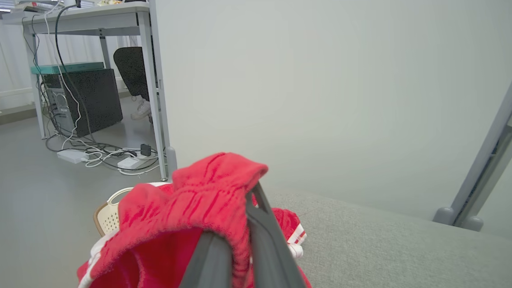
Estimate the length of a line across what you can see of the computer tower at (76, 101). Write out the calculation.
True size ≈ 47.9 cm
Edge pixels: (50, 108), (117, 93)
Size in the image = √((117 − 50)² + (108 − 93)²) = 69 px
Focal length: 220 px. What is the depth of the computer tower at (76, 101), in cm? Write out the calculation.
Depth = focal length × true size / size in the image = 220 × 47.9 / 69 = 152.7 cm
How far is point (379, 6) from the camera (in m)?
0.505
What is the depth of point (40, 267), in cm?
70.0
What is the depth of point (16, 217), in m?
0.880
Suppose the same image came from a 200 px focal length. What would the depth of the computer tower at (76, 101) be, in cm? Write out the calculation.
Depth = focal length × true size / size in the image = 200 × 47.9 / 69 = 138.8 cm
